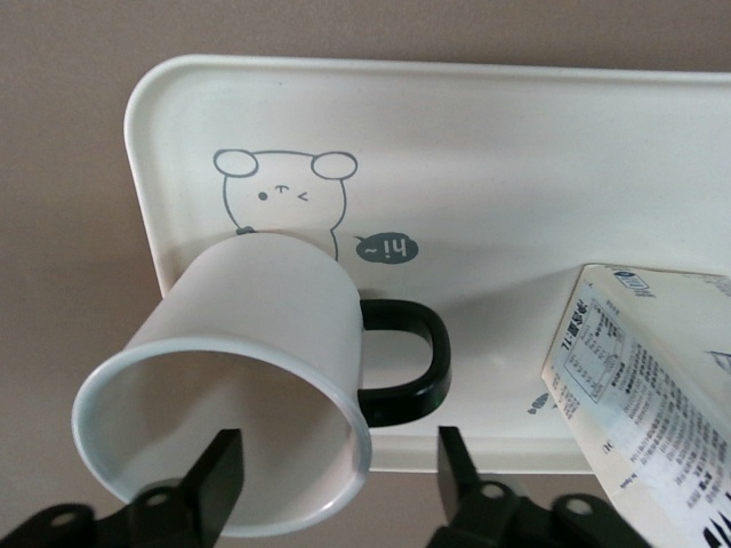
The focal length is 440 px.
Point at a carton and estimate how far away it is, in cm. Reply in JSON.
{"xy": [651, 377], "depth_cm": 16.5}
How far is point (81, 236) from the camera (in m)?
0.20
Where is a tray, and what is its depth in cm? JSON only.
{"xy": [514, 137], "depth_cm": 17.9}
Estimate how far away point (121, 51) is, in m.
0.17
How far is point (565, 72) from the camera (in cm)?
16.6
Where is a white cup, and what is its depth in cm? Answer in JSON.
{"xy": [263, 343], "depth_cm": 12.8}
